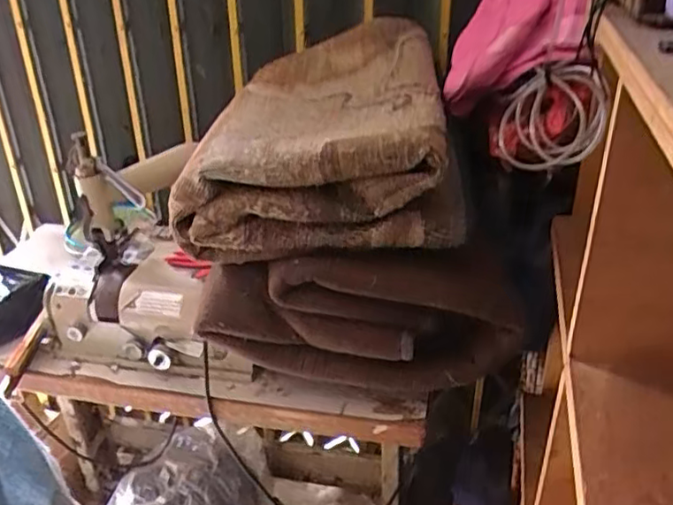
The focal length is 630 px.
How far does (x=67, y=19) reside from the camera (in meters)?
1.255

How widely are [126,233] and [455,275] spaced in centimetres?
58.8

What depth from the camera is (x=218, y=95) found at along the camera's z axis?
121.1cm

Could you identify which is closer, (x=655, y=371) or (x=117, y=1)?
(x=655, y=371)

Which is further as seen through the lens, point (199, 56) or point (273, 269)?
point (199, 56)

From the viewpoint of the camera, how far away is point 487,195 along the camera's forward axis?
1.094 meters

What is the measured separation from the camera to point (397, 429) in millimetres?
914

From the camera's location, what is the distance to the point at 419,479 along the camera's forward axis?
1384 mm

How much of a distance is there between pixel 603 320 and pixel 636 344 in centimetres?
3.4

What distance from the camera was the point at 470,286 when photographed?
861 mm

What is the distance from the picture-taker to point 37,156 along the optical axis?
4.784 ft

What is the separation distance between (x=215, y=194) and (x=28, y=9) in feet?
2.663

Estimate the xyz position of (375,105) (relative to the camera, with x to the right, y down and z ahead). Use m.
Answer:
(0.055, -0.210, 0.905)

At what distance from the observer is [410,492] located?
1415 mm

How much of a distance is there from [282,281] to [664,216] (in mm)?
454

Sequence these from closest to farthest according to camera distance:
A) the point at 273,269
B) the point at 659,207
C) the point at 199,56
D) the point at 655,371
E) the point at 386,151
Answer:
the point at 659,207, the point at 655,371, the point at 386,151, the point at 273,269, the point at 199,56

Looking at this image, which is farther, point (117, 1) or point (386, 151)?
point (117, 1)

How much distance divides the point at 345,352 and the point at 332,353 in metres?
0.018

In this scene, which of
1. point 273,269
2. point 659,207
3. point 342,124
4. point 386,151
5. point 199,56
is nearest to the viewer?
point 659,207

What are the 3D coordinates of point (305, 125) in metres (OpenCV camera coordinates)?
(-0.044, -0.181, 0.896)

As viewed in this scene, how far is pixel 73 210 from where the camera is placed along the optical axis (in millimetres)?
1494

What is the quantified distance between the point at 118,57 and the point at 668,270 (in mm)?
1088

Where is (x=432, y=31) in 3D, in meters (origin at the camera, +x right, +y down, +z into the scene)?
(0.154, -0.357, 1.025)
